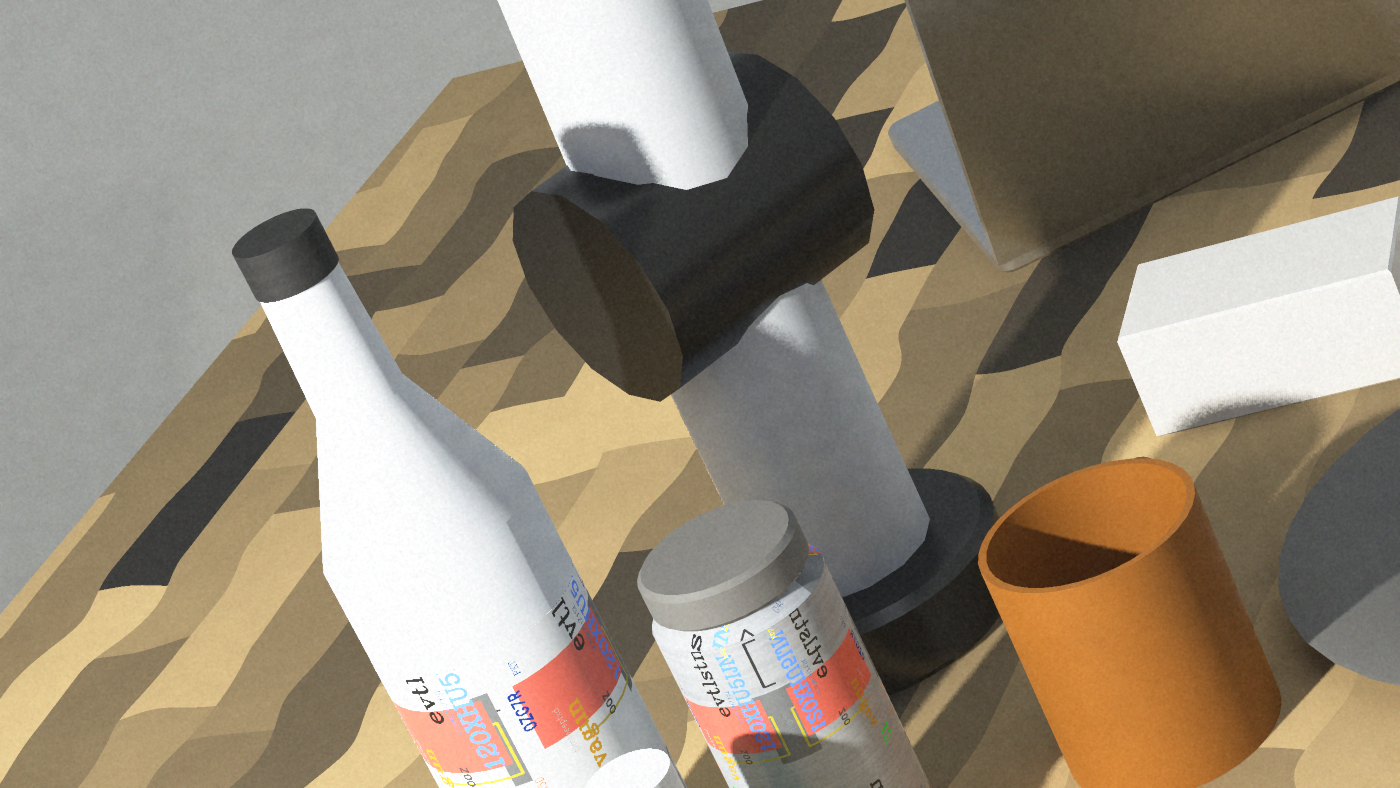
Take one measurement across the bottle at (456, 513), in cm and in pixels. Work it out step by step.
Actual size: about 7.5 cm
Opposite edges: (327, 580), (528, 477)
Apparent size = sqrt((528 - 327)^2 + (580 - 477)^2) = 226 px
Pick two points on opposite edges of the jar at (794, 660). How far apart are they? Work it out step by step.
Actual size: about 6.1 cm
Opposite edges: (691, 709), (857, 631)
Apparent size = sqrt((857 - 691)^2 + (709 - 631)^2) = 183 px
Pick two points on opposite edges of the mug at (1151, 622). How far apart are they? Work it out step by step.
Actual size: about 7.7 cm
Opposite edges: (1027, 675), (1236, 586)
Apparent size = sqrt((1236 - 1027)^2 + (675 - 586)^2) = 227 px
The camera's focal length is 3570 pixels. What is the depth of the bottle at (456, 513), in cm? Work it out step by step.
Distance from the camera = focal length * actual size / apparent size = 3570 * 7.5 / 226 = 118.5 cm
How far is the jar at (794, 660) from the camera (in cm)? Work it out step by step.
Distance from the camera = focal length * actual size / apparent size = 3570 * 6.1 / 183 = 119.0 cm
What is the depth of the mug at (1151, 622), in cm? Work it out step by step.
Distance from the camera = focal length * actual size / apparent size = 3570 * 7.7 / 227 = 121.1 cm
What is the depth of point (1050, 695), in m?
1.218
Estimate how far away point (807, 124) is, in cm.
130.2
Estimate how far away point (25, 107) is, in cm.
533.4
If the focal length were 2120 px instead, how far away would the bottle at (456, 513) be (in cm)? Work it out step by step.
Distance from the camera = focal length * actual size / apparent size = 2120 * 7.5 / 226 = 70.4 cm
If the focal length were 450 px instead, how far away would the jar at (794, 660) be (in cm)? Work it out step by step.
Distance from the camera = focal length * actual size / apparent size = 450 * 6.1 / 183 = 15.0 cm
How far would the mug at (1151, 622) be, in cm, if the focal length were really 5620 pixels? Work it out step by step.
Distance from the camera = focal length * actual size / apparent size = 5620 * 7.7 / 227 = 190.6 cm
